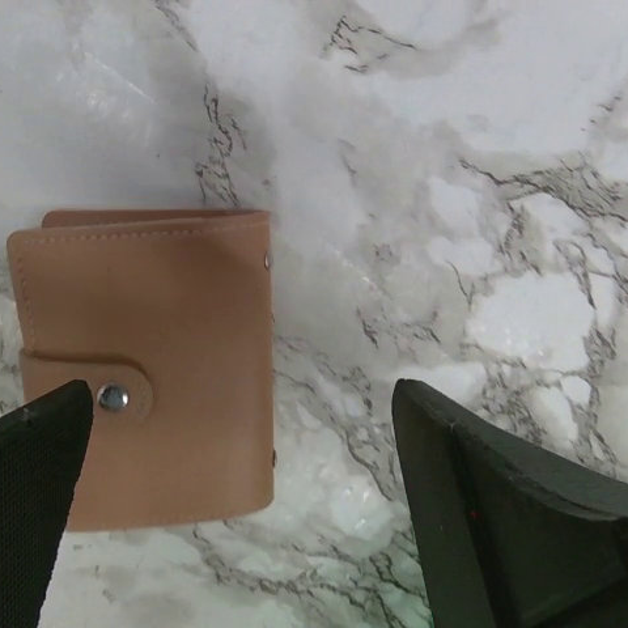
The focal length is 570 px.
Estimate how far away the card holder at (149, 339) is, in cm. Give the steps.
Physical size: about 7.9 cm
Opposite edges: (22, 373), (272, 363)
Size in pixels = sqrt((272 - 22)^2 + (373 - 363)^2) = 250 px
Distance from the camera = focal length * physical size / size in pixels = 570 * 7.9 / 250 = 18.0 cm
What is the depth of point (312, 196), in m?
0.193
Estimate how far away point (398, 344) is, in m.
0.214
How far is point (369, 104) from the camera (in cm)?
18.8
